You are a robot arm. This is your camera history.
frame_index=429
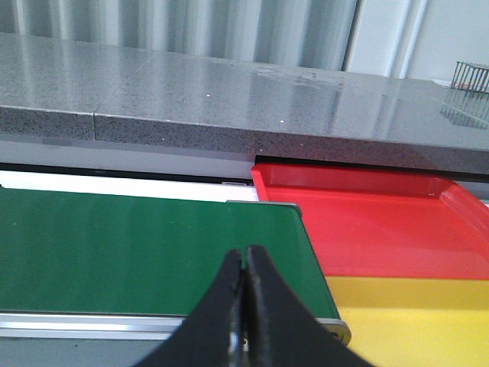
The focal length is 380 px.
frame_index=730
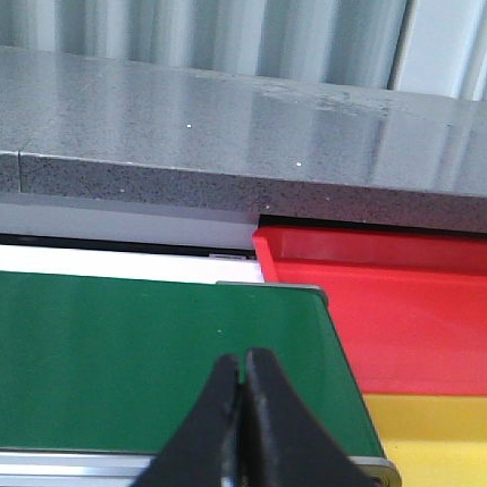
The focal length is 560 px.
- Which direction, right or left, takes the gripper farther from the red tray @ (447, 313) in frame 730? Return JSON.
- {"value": "left"}
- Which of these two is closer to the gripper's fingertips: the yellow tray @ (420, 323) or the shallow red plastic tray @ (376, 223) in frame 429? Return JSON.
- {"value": "yellow tray"}
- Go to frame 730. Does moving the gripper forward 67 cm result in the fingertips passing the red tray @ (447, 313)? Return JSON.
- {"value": true}
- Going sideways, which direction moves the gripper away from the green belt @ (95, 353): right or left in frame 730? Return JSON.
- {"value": "right"}
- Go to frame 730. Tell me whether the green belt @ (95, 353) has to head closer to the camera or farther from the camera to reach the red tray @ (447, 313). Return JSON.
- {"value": "farther"}
